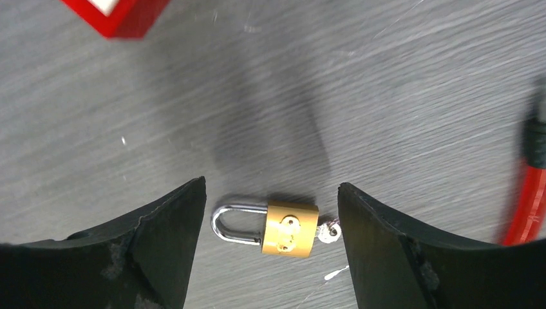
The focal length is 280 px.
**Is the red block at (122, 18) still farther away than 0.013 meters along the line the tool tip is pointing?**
yes

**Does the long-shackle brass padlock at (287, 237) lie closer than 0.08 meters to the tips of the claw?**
yes

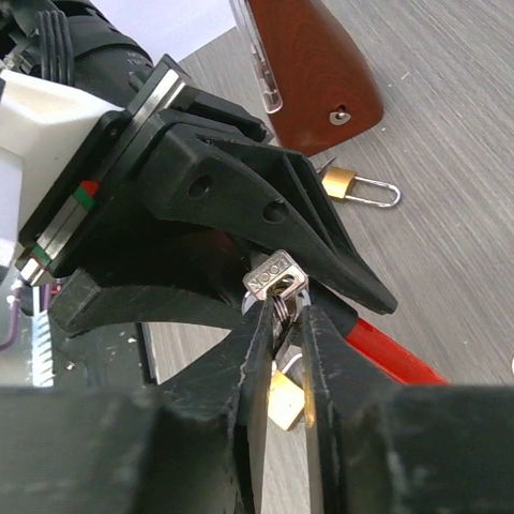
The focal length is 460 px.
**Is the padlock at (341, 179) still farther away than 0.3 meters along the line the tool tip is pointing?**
no

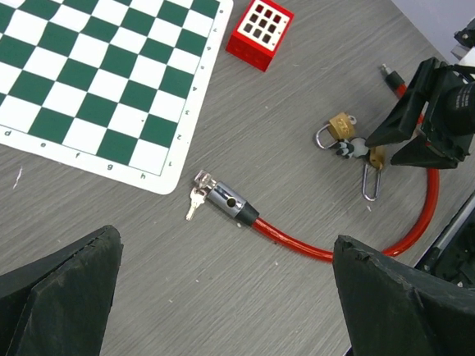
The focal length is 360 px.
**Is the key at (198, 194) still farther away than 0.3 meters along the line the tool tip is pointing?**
no

